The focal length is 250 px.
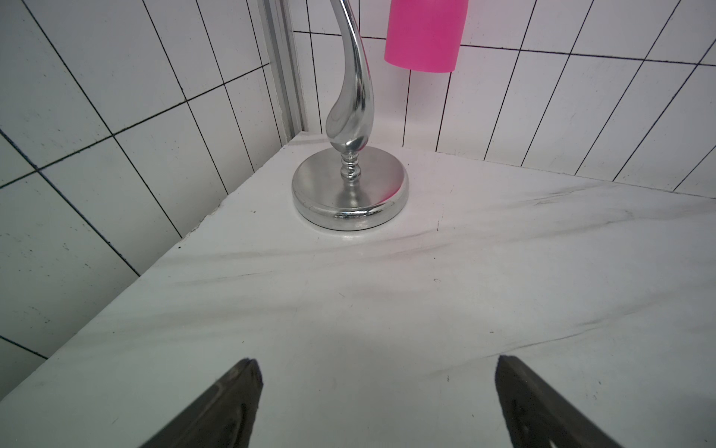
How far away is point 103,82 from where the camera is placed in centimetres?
21.4

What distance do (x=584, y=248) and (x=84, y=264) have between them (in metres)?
0.478

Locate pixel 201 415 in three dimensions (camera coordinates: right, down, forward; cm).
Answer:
(-4.4, 4.7, 6.7)

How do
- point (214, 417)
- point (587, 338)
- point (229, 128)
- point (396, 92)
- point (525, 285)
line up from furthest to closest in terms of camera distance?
point (396, 92), point (229, 128), point (525, 285), point (587, 338), point (214, 417)

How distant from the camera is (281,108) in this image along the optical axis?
43.2 centimetres

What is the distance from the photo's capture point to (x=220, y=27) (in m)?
0.306

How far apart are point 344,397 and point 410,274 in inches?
4.29

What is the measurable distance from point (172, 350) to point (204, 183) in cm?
20.3

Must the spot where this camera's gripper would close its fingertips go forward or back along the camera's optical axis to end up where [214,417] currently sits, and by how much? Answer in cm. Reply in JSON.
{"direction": "back", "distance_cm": 3.1}

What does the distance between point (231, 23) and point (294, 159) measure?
6.73 inches

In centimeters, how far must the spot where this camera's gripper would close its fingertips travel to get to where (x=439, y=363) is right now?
11.1

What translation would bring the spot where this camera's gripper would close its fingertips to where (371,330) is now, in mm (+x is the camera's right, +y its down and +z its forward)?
(2, 28, 104)

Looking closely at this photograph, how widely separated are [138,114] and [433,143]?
0.369m

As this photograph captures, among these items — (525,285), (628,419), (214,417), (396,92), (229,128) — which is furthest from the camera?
(396,92)

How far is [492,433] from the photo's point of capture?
15.6 centimetres

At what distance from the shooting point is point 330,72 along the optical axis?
15.45 inches

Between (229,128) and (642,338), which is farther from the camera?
(229,128)

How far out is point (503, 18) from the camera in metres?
0.299

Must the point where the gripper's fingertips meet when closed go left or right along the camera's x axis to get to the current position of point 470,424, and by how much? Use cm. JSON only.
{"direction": "right", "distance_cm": 6.4}

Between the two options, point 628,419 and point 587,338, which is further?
point 587,338

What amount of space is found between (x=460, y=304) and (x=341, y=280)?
0.106m

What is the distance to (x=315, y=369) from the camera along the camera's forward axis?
17.9 centimetres

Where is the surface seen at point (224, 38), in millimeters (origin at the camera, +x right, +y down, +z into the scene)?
(-180, -218, 314)

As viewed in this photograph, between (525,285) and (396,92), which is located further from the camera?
(396,92)

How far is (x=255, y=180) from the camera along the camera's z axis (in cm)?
34.1

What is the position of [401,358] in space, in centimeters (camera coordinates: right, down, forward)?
(2.4, 9.2, 18.5)

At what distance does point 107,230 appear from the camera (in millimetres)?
236
